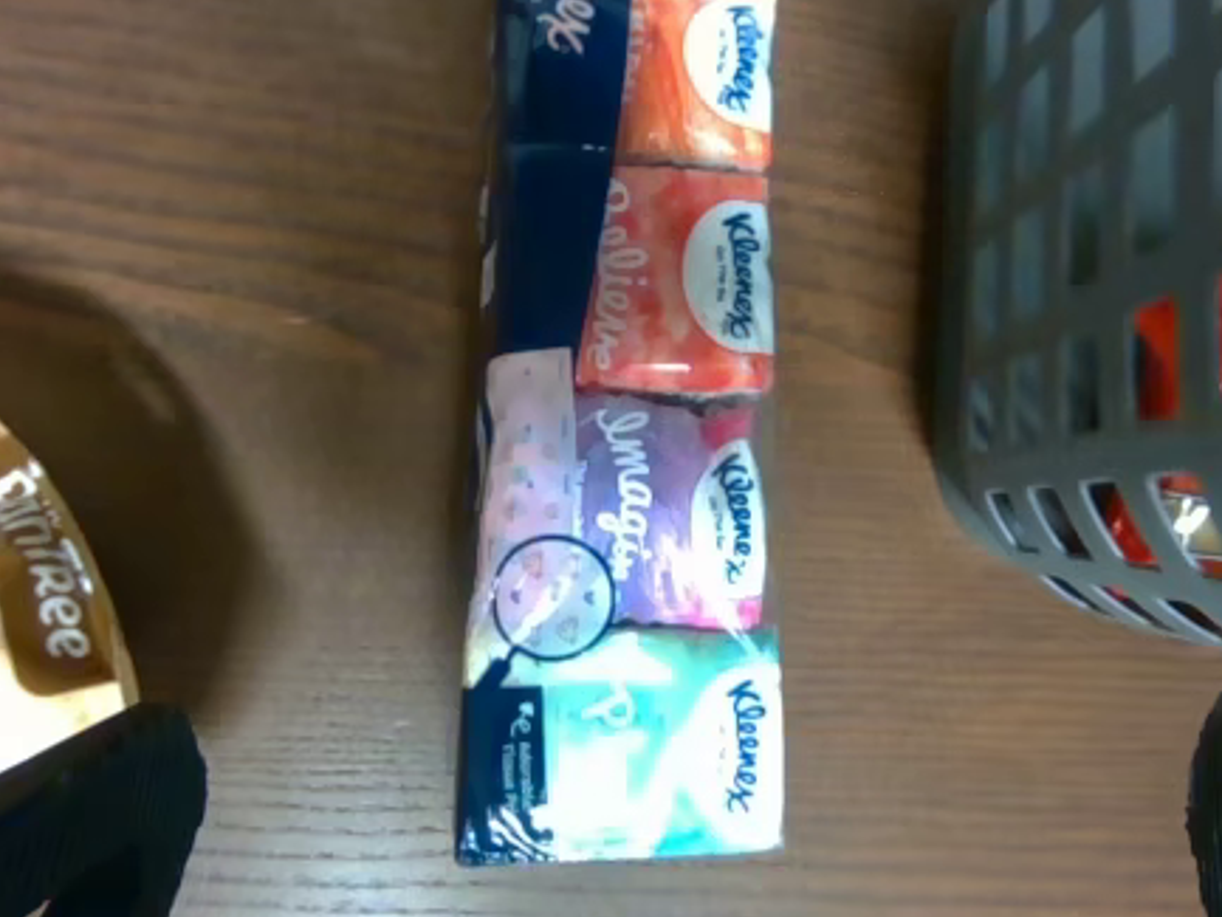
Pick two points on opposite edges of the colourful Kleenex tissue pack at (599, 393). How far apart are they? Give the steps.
Physical span ≈ 6.5 cm
Opposite edges: (484, 393), (766, 393)
Span in pixels = 766 − 484 = 282 px
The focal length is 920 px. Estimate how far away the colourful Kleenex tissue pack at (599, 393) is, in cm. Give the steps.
Depth = focal length × physical span ÷ span in pixels = 920 × 6.5 ÷ 282 = 21.2 cm
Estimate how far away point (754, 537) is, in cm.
20.9
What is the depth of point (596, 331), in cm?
20.6
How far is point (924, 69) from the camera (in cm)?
30.2
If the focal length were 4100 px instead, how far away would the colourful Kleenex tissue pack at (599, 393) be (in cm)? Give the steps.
Depth = focal length × physical span ÷ span in pixels = 4100 × 6.5 ÷ 282 = 94.5 cm
